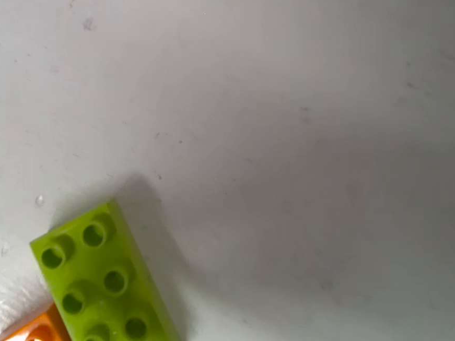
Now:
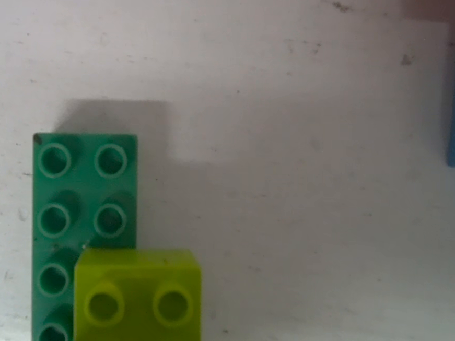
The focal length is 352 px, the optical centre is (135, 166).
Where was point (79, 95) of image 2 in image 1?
out of view
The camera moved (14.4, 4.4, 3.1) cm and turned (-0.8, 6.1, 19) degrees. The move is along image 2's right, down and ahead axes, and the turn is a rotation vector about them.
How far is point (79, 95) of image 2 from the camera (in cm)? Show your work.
Match in image 1: out of view, so can't triangulate
Depth by eye ≈ 11.1 cm
